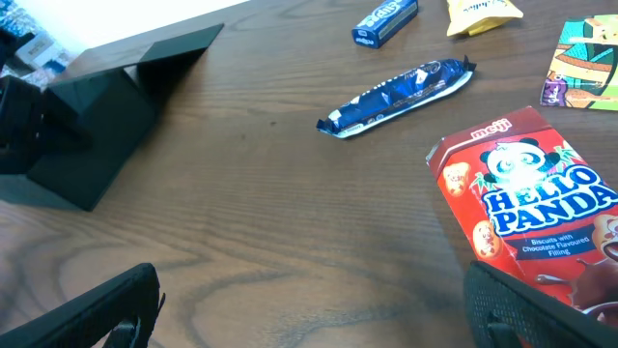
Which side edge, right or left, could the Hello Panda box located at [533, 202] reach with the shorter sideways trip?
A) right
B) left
A) right
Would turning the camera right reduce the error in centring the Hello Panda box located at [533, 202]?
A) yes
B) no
A) yes
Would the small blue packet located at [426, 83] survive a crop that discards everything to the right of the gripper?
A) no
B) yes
A) no
